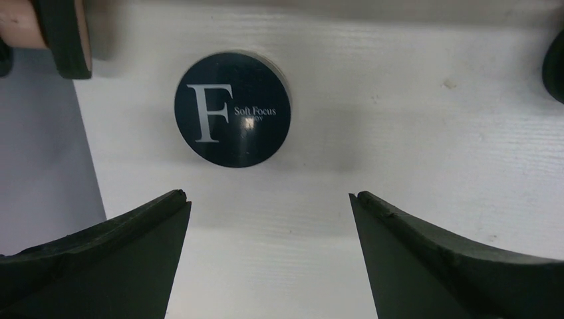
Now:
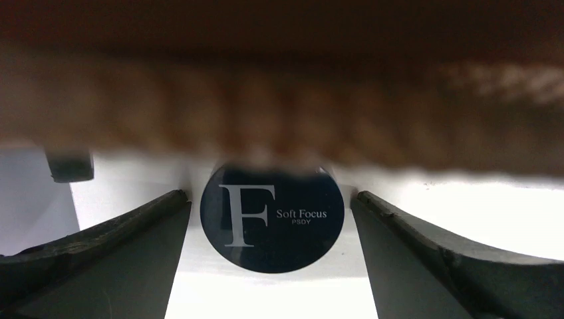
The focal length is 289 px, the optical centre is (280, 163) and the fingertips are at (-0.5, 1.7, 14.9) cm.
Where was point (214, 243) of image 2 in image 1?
[188, 141]
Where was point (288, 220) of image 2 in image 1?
[244, 116]
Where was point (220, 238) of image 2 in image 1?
[192, 135]
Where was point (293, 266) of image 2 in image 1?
[252, 161]
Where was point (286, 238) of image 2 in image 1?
[244, 134]
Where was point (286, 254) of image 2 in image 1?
[246, 150]
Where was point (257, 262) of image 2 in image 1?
[221, 156]
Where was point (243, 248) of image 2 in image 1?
[210, 144]
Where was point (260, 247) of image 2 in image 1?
[224, 143]
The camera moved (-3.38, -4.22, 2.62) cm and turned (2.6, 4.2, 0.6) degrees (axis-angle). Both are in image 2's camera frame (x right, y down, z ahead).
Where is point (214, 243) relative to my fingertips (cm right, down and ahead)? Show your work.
In image 1: (188, 141)
Lens distortion: small
With the camera's turn undone = (188, 141) rotated by (-2.6, -4.2, -0.6) degrees = (164, 155)
Parallax in y = 155 - 243 = -88 px
Pixels from centre = 155 - 163 = -8 px
Depth = (focal length * move down - pixels from centre * move ahead) / parallax = (289 * (-4.22) - (-8) * 2.62) / (-88) = (-1219.58 - (-20.96)) / (-88) = -1198.62 / (-88) = 13.6 cm
Right of the camera = (x - centre x) * depth / focal length = (214 - 280) * 13.6 / 289 = -3.1 cm
Down from the camera = (y - centre y) * depth / focal length = (243 - 163) * 13.6 / 289 = 3.8 cm
Offset = (right, down, depth) - fingertips = (-3.1, 3.8, 13.6) - (-0.5, 1.7, 14.9) = (-2.6, 2.1, -1.3) cm
Is that point where the fingertips would close? maybe
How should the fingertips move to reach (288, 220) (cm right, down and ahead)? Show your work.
In image 1: (244, 116)
Lens distortion: small
With the camera's turn undone = (244, 116) rotated by (-2.6, -4.2, -0.6) degrees = (222, 129)
Parallax in y = 129 - 220 = -91 px
Pixels from centre = 129 - 163 = -34 px
Depth = (focal length * move down - pixels from centre * move ahead) / parallax = (289 * (-4.22) - (-34) * 2.62) / (-91) = (-1219.58 - (-89.08)) / (-91) = -1130.5 / (-91) = 12.4 cm
Right of the camera = (x - centre x) * depth / focal length = (288 - 280) * 12.4 / 289 = 0.3 cm
Down from the camera = (y - centre y) * depth / focal length = (220 - 163) * 12.4 / 289 = 2.4 cm
Offset = (right, down, depth) - fingertips = (0.3, 2.4, 12.4) - (-0.5, 1.7, 14.9) = (0.8, 0.7, -2.5) cm
Is that point where the fingertips would close? maybe
